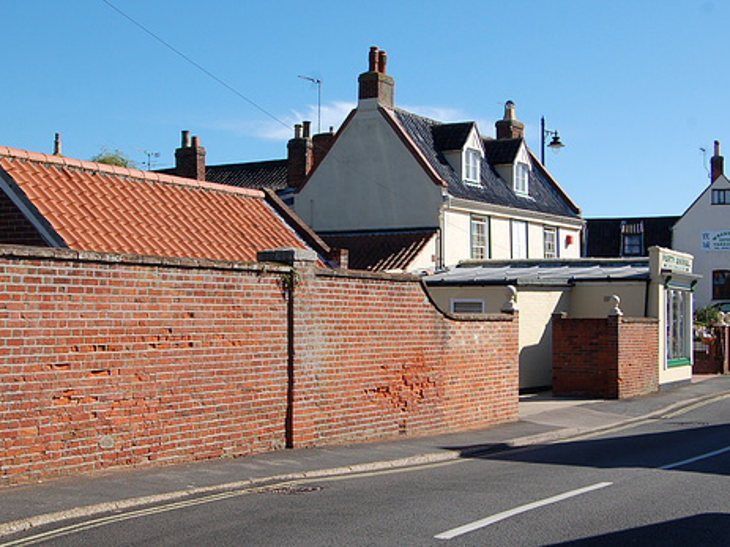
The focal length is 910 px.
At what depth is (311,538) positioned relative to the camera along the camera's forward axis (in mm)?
7321

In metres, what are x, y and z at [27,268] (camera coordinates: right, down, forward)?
(-3.41, -0.05, 9.10)

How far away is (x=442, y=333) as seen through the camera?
15.4 metres

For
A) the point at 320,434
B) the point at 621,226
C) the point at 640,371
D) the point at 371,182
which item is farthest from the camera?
the point at 621,226

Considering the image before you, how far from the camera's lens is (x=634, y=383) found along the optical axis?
2198 cm

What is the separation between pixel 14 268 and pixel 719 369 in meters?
25.3

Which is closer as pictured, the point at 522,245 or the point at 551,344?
the point at 551,344

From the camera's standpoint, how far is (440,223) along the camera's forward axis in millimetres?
29879

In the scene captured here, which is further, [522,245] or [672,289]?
[522,245]

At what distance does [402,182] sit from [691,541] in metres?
24.0

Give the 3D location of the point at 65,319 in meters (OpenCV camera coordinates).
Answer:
(-3.14, 0.48, 9.44)

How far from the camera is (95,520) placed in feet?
25.5

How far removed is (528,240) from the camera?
3475cm

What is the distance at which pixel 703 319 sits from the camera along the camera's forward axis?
1849 inches

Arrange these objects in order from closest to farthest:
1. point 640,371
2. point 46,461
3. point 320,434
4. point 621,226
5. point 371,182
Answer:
point 46,461 → point 320,434 → point 640,371 → point 371,182 → point 621,226

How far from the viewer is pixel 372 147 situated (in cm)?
3148

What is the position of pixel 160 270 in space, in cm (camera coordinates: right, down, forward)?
(-239, -4, 1050)

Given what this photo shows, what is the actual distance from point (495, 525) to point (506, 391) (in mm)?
9304

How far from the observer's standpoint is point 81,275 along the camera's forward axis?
31.6 ft

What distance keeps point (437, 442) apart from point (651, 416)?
678 cm

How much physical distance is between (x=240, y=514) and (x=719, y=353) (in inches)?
960

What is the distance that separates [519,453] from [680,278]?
1410 centimetres

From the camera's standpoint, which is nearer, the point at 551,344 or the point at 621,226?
the point at 551,344
